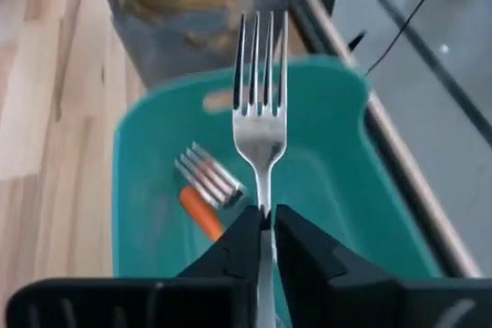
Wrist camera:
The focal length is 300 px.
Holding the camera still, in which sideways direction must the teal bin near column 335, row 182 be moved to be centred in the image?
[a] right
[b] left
[b]
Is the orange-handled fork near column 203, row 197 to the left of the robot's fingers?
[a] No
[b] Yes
[b]
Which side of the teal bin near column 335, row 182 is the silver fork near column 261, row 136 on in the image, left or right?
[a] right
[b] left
[b]
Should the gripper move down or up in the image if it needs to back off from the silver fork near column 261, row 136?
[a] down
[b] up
[a]
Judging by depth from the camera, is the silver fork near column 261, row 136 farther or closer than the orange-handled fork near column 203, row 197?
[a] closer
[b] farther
[a]
